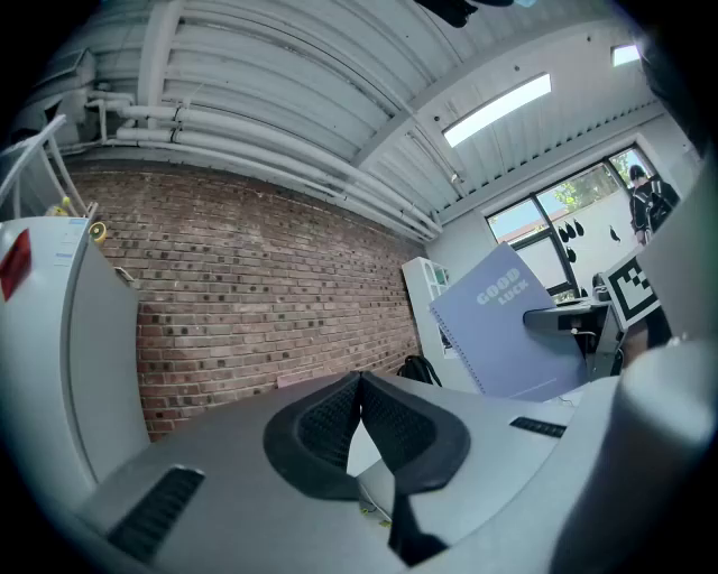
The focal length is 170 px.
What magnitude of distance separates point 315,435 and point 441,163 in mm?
2579

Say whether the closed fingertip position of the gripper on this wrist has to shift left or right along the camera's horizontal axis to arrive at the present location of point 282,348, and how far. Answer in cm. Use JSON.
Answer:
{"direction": "left", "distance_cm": 47.3}

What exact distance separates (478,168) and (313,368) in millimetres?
3090

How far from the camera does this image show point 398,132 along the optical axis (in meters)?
1.18

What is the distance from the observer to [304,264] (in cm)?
123.8

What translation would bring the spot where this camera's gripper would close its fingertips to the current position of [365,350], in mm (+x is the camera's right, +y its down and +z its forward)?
(40, 464, 1241)

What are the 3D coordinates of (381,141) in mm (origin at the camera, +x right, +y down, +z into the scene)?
(210, -1357, 1272)

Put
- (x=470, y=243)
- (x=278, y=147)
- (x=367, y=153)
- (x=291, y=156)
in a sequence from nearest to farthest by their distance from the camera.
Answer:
(x=278, y=147) → (x=291, y=156) → (x=367, y=153) → (x=470, y=243)

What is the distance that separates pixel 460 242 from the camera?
2.56m

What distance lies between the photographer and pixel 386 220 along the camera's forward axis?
2.21 meters

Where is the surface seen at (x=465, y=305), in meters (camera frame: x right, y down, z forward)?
(0.192, 0.032, 0.278)

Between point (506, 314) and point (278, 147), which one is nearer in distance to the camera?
point (506, 314)

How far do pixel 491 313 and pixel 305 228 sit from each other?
1415mm

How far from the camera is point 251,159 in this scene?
968mm

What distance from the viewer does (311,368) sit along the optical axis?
101.4 cm

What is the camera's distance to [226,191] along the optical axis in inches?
37.72

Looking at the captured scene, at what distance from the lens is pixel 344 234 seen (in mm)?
1655

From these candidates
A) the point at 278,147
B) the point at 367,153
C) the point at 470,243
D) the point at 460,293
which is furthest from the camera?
the point at 470,243

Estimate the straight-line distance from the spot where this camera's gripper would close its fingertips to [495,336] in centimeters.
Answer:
25.2

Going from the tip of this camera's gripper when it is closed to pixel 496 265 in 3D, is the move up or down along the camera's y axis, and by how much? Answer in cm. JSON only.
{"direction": "up", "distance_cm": 9.2}

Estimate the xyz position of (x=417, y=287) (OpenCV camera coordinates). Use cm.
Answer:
(67.7, -0.5, 189.6)

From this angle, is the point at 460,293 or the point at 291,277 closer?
the point at 460,293

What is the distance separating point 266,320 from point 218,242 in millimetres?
578

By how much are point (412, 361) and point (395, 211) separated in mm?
1692

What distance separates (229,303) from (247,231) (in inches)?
20.17

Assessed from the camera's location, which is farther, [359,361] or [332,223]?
[332,223]

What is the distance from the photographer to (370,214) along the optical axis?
202.8 cm
